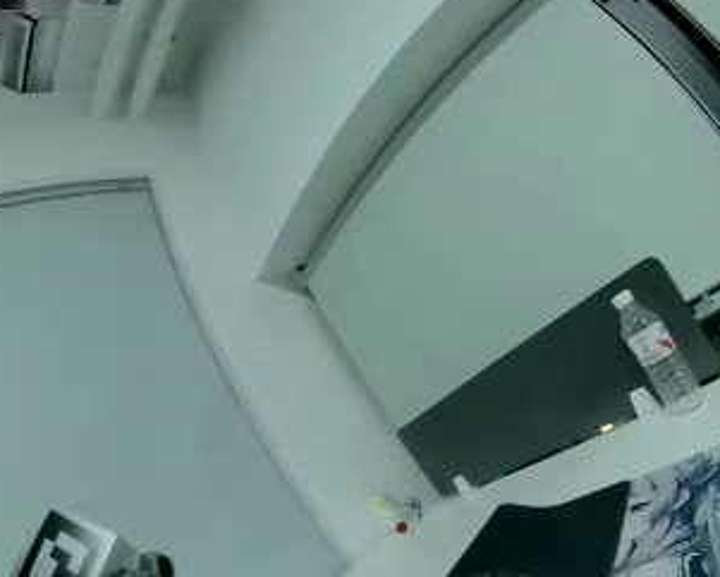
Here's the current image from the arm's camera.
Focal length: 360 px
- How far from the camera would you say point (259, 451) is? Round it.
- 106 centimeters
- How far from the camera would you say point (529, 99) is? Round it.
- 81 centimeters
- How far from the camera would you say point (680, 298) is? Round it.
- 44 centimeters
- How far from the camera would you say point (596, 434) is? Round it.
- 56 centimeters
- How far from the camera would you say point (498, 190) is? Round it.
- 88 centimeters
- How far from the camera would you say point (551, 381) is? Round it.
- 62 centimeters
